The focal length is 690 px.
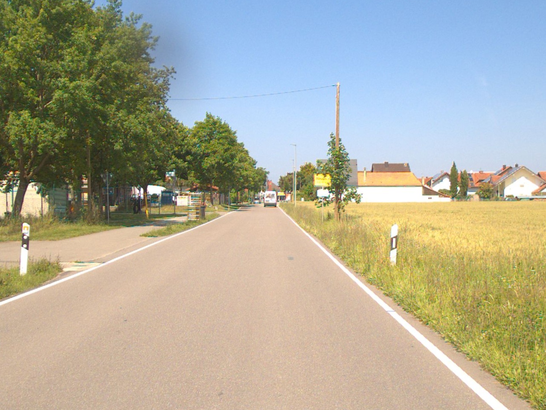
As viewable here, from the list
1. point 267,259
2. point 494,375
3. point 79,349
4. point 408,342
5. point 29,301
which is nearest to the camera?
point 494,375

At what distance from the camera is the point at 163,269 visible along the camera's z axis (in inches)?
606

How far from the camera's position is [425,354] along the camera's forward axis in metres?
7.00

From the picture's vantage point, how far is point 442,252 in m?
16.0

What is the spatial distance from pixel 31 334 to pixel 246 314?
2839 millimetres

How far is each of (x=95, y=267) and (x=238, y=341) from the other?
9308 millimetres

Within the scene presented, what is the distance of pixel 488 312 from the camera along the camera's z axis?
760 centimetres

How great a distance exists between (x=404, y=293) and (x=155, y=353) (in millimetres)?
4659

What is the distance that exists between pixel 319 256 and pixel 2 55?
2047cm

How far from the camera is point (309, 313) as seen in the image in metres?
9.53

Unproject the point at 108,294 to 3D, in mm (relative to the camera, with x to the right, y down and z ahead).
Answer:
(-2684, 1386, 11322)

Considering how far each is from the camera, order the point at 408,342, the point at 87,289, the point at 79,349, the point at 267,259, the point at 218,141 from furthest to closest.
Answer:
the point at 218,141, the point at 267,259, the point at 87,289, the point at 408,342, the point at 79,349

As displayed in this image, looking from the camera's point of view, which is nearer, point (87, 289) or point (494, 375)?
point (494, 375)

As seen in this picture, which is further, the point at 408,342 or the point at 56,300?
the point at 56,300

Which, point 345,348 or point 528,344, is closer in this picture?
point 528,344

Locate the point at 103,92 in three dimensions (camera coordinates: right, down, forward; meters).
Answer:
(-9.41, -5.96, 38.31)

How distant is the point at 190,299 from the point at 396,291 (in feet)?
10.8

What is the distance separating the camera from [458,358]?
677 centimetres

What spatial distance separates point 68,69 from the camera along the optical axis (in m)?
33.3

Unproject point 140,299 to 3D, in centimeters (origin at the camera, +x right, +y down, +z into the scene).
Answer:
(-207, 141, 1081)

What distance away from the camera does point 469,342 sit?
7193mm

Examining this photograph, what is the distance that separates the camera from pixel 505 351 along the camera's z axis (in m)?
6.48

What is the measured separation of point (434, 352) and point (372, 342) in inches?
28.3
